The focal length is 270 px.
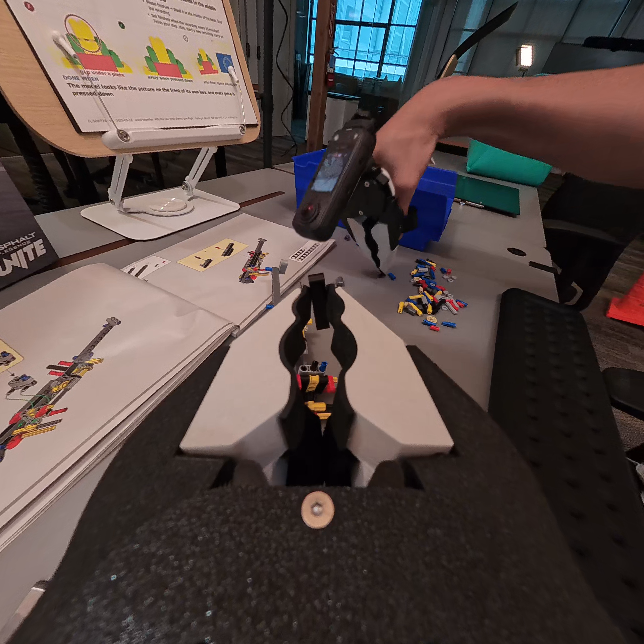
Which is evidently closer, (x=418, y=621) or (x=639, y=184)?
(x=418, y=621)

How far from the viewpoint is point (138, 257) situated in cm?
37.2

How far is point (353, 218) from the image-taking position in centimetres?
34.5

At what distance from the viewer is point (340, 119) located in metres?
4.452

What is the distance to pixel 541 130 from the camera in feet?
0.853

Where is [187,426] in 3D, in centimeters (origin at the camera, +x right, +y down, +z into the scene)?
(-3.4, 2.6, 6.9)

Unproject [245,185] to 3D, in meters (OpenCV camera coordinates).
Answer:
(-0.188, -0.333, 0.659)

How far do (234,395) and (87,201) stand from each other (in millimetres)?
2225

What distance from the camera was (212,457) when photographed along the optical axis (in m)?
0.063

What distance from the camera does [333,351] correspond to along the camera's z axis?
11.5cm

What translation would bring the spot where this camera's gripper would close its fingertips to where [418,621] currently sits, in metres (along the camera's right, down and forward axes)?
(0.014, 0.057, -0.115)

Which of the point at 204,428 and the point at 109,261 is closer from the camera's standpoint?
the point at 204,428

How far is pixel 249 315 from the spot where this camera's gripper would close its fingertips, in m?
0.173

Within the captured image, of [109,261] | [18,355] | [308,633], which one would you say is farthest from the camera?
[109,261]

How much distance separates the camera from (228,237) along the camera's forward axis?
441mm

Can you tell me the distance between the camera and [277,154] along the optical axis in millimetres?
3952

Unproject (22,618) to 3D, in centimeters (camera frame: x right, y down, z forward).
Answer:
(-13.9, 13.8, 12.6)

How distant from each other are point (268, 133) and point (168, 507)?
91.1cm

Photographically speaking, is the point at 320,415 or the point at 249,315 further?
the point at 249,315

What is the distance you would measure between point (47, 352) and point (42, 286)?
0.089 metres

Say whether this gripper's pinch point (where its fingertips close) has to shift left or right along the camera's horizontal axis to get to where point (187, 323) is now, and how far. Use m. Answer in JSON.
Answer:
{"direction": "left", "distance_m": 0.135}

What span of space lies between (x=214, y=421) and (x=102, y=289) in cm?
30.6

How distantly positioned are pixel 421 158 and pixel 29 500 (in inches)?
16.53

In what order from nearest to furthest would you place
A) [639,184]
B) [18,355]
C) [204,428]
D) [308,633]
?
[308,633] < [204,428] < [18,355] < [639,184]

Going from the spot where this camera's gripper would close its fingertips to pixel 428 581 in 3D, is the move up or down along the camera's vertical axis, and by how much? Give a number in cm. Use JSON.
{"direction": "down", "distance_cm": 5.4}

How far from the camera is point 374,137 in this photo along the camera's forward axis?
10.38 inches
